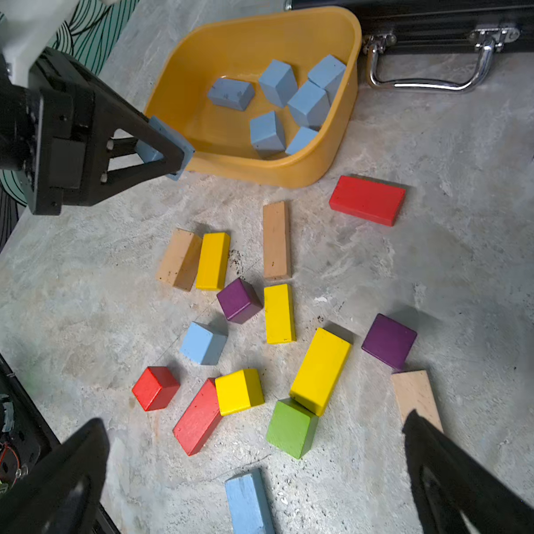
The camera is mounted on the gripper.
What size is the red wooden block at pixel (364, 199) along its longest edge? 59 mm
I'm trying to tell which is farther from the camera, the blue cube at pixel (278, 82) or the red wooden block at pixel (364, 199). the blue cube
